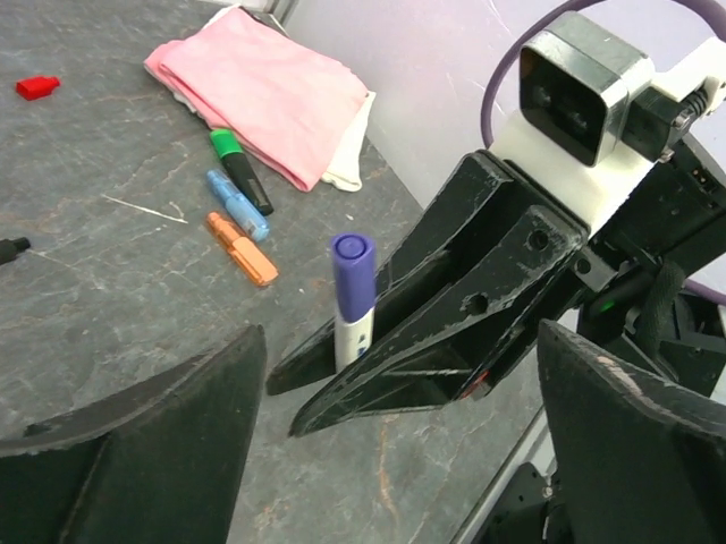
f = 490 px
1. Should a gripper that must stay clear of the orange marker at (237, 244) avoid moving left from the blue-purple pen cap at (354, 246), as seen by the camera?
yes
2. If the arm picks up the blue marker at (241, 209) and sets it down on the black cap at (0, 252), is its sideways motion in the image rightward?
no
3. If air were blown at the orange marker at (237, 244) from the outside inward toward the photo's middle, which way would the orange marker at (237, 244) be pushed, right or left?
right
4. If a pointer landed on the blue-purple pen cap at (354, 246) when it was meant for the black cap at (0, 252), which direction would correct it, right or left?
left
5. In the OpenGL convention, where the camera looks down the negative z axis, which object has the more negative z value, the blue-purple pen cap at (354, 246) or the orange marker at (237, 244)?
the orange marker
6. Zoomed in at the top of this image and scrolling down, which of the blue-purple pen cap at (354, 246) or the black-and-green marker at (234, 159) comes into view first?
the black-and-green marker
